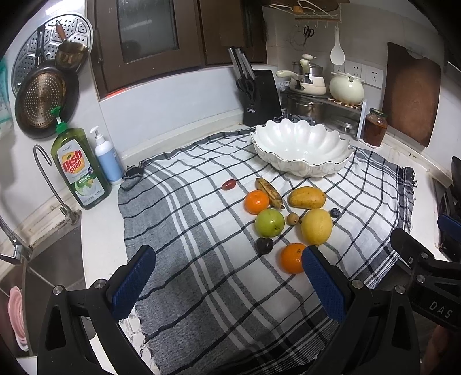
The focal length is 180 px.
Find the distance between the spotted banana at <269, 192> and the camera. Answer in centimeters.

34.1 centimeters

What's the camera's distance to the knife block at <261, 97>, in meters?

0.569 meters

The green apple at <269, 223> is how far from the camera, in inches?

10.7 inches

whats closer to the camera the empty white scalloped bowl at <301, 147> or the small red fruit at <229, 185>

the small red fruit

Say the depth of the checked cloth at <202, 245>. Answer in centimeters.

29.4 centimeters

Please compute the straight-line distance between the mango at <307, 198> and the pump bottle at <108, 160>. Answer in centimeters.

50.7 centimeters

